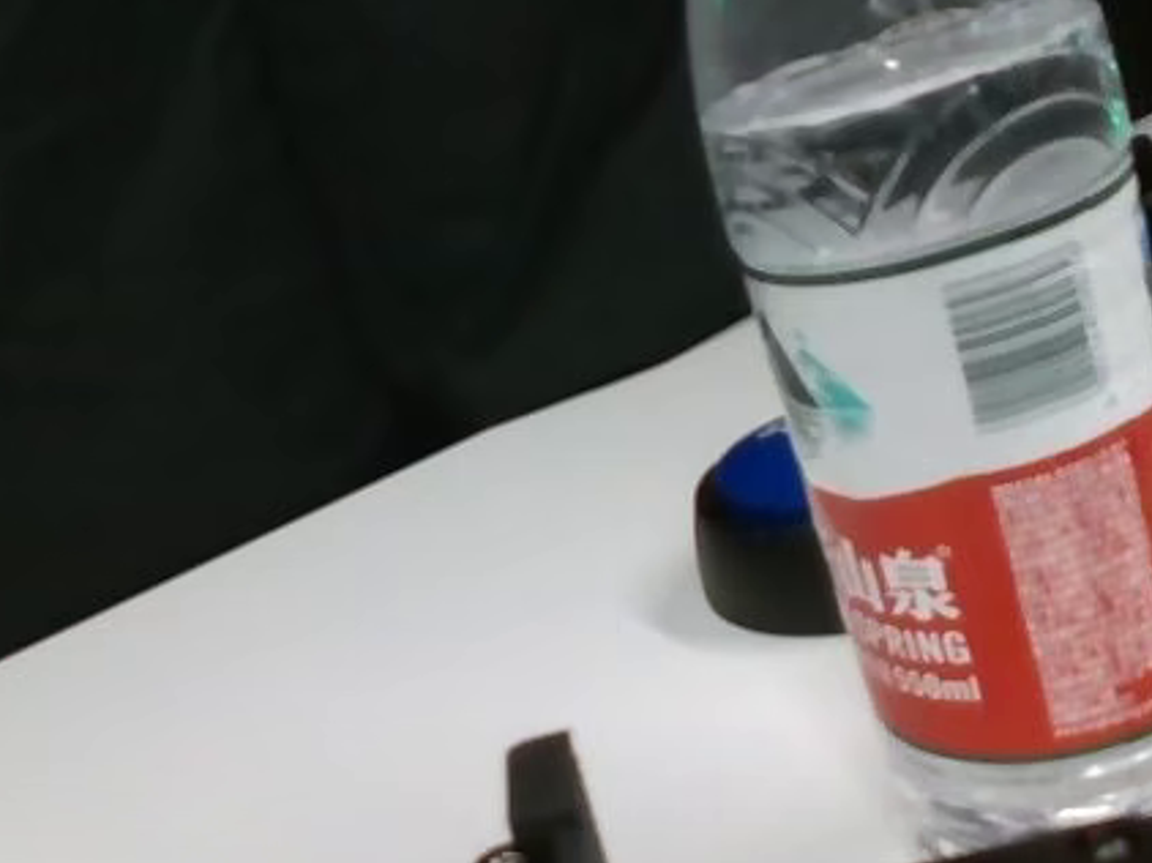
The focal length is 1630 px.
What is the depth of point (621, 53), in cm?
63.1
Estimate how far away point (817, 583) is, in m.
0.406
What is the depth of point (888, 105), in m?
0.242
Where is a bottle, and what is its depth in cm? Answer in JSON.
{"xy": [913, 110], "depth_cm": 24.1}
